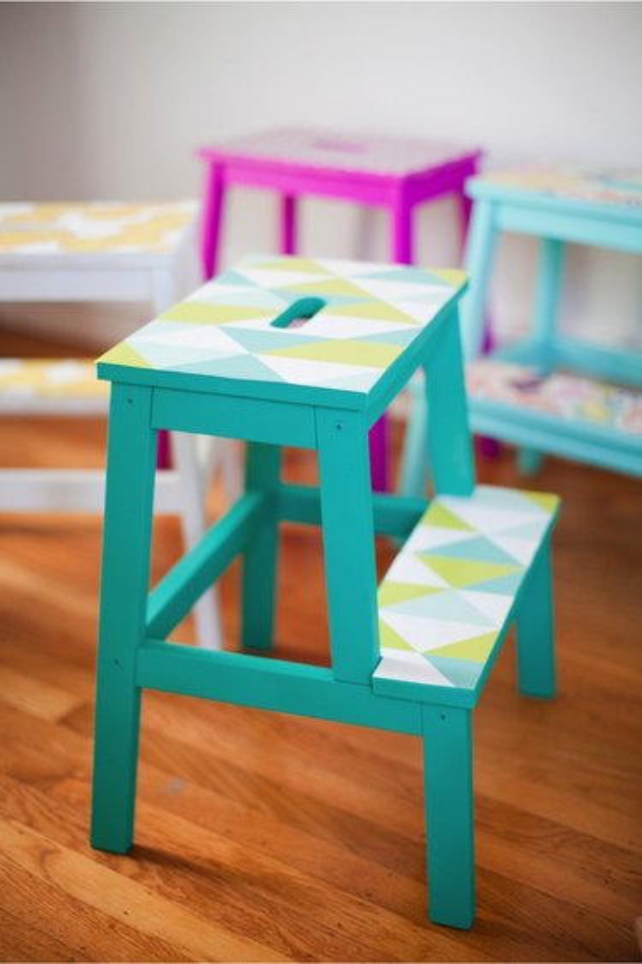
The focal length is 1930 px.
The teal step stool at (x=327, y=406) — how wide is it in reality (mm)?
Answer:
439 millimeters
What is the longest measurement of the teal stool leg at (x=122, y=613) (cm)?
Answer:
44.2 centimeters
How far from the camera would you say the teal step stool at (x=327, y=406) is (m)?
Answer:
1.715 meters
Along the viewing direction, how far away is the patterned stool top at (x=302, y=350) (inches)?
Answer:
70.5 inches
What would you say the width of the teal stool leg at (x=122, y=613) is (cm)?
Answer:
3.9 centimeters
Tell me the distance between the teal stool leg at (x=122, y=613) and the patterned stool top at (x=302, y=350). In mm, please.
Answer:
307 millimeters
